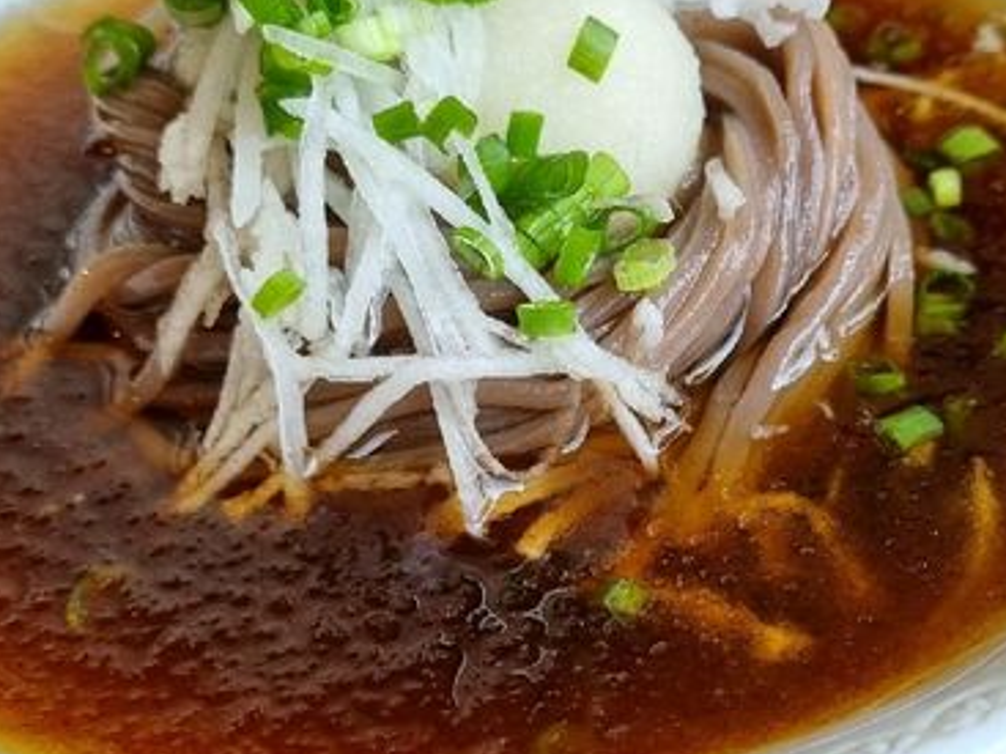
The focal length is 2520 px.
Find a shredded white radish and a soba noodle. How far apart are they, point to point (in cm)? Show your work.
Shredded white radish: pixel (398, 207), depth ≈ 34.6 cm
Soba noodle: pixel (714, 322), depth ≈ 36.3 cm
Gap across the image ≈ 4.7 cm
Depth gap = 36.3 − 34.6 = 1.7 cm
Straight-line distance = √(gap across the image² + depth gap²) = √(4.7² + 1.7²) = 5.0 cm
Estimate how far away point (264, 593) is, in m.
0.339
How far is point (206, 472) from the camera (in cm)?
35.5
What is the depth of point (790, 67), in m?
0.383
